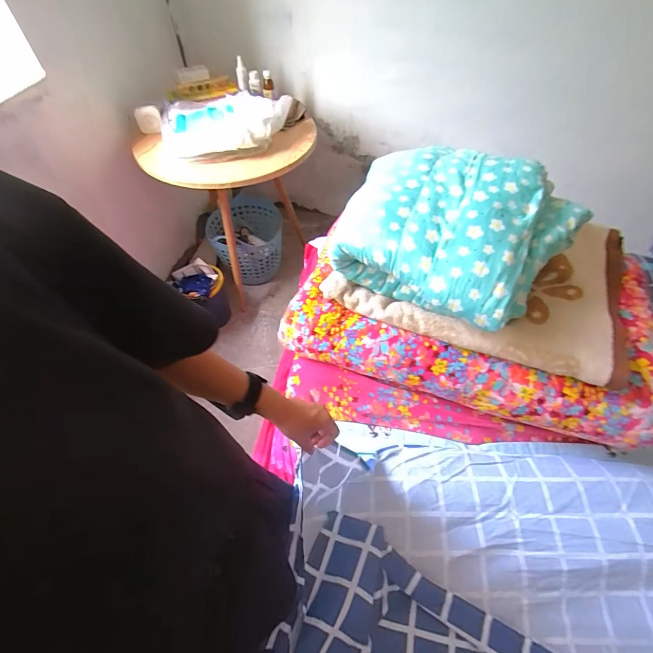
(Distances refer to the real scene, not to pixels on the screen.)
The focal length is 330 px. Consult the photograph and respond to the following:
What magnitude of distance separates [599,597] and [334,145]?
1.792 metres

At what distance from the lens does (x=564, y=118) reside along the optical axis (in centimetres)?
149.2

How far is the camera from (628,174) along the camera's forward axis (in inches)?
61.58

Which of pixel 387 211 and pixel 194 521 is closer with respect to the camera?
pixel 194 521

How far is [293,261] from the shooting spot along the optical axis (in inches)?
69.54

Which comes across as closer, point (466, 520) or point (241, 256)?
point (466, 520)

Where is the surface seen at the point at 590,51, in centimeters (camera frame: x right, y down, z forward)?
(102.5, -106.7, 129.6)

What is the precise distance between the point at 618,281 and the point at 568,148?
3.728ft

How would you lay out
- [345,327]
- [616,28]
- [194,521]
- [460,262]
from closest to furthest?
[194,521] → [460,262] → [345,327] → [616,28]

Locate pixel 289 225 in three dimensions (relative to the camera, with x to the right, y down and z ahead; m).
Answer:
(-0.222, -0.599, 1.991)

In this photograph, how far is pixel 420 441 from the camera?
86.6cm

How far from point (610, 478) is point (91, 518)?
98.7 centimetres

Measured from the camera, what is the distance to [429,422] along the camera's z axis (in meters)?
0.883

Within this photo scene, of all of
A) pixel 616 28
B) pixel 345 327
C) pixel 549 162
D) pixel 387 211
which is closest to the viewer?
pixel 387 211

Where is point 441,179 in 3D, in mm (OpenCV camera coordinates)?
(250, -318, 723)

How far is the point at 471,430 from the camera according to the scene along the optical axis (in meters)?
0.870

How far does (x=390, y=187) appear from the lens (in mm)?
725

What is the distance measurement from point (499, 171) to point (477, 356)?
400 mm

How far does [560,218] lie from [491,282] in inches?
9.59

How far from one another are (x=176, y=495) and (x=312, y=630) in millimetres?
448

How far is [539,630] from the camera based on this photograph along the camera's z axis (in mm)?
649

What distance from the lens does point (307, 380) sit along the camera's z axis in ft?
2.984

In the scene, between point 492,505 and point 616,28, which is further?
point 616,28
